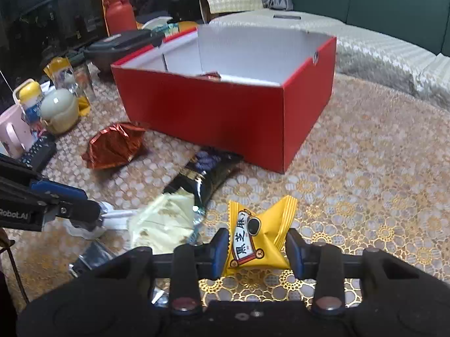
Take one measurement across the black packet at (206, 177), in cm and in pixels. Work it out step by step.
Actual size ≈ 4.1 cm
Edges: (186, 163), (219, 186)
Size in the image = √((219 - 186)² + (186 - 163)²) = 40 px
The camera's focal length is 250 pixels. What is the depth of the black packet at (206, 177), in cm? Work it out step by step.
Distance = focal length · actual size / size in the image = 250 · 4.1 / 40 = 25.6 cm
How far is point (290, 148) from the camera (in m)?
0.261
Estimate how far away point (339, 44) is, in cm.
86.4
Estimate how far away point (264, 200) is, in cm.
24.7
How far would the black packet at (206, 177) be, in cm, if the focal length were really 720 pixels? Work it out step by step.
Distance = focal length · actual size / size in the image = 720 · 4.1 / 40 = 73.8 cm
